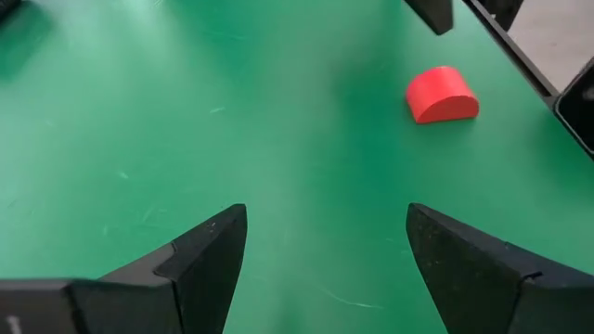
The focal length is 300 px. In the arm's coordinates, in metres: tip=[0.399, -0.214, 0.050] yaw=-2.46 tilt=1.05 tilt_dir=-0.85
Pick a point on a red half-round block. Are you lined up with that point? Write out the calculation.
Red half-round block: at (442, 95)
Where the gripper would land, going straight down: (327, 271)
Error right in the image ≈ 0.073 m
Error up in the image ≈ 0.094 m
Image right, in the arm's axes = (cos(yaw), sin(yaw)) = (cos(-2.46), sin(-2.46)) = (-0.777, -0.630)
Image up, in the arm's axes = (-sin(yaw), cos(yaw)) = (0.630, -0.777)
Move = error right × image right + error up × image up = 0.073 × (-0.777, -0.630) + 0.094 × (0.630, -0.777) = (0.002, -0.119) m
Goal = tip + move = (0.399, -0.214) + (0.002, -0.119) = (0.401, -0.333) m
Distance to move = √(0.002² + (-0.119)²) = 0.119 m
Lined up (within 0.02 m)? 0.119 ≥ 0.02, so no
